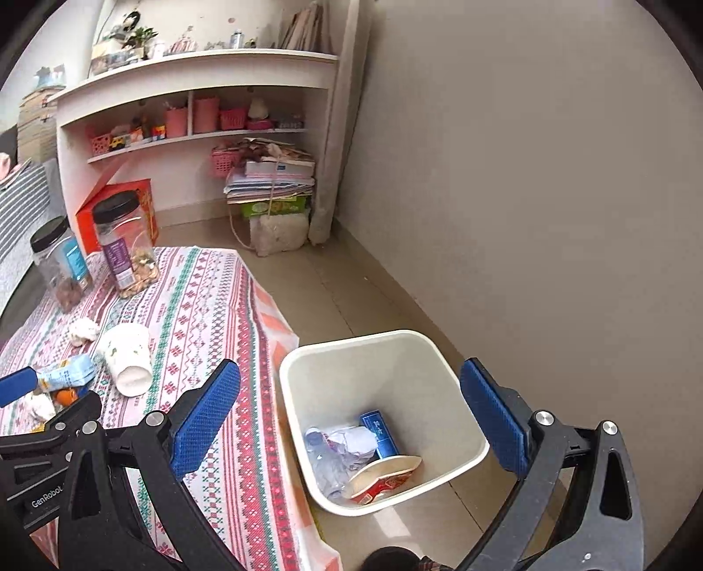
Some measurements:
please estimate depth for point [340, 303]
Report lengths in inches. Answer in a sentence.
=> It's about 33.1 inches away.
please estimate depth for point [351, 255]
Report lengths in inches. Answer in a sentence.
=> It's about 40.8 inches away.
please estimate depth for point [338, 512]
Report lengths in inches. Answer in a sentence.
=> It's about 7.4 inches away.
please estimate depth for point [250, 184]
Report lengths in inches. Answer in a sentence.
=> It's about 33.1 inches away.
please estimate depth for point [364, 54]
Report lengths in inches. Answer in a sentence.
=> It's about 26.5 inches away.
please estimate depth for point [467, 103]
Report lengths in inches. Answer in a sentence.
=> It's about 18.1 inches away.
